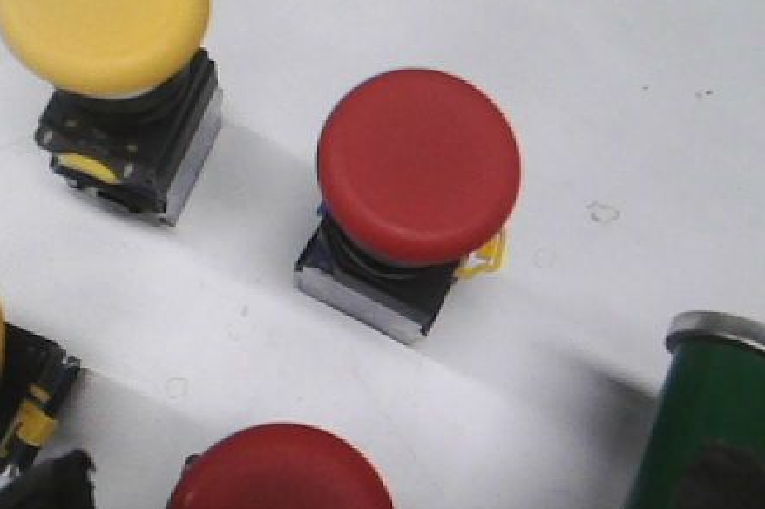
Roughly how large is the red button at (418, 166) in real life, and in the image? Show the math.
Physical span ~ 3.8 cm
Edges: (347, 95), (490, 238)
Span in the image = sqrt((490 - 347)**2 + (238 - 95)**2) = 202 px
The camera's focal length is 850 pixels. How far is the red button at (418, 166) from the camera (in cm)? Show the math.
Distance from the camera = focal length * physical span / span in the image = 850 * 3.8 / 202 = 16.0 cm
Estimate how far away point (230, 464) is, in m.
0.139
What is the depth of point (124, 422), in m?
0.209
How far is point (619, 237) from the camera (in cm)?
24.3
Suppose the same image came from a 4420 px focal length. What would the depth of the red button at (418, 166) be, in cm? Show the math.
Distance from the camera = focal length * physical span / span in the image = 4420 * 3.8 / 202 = 83.1 cm
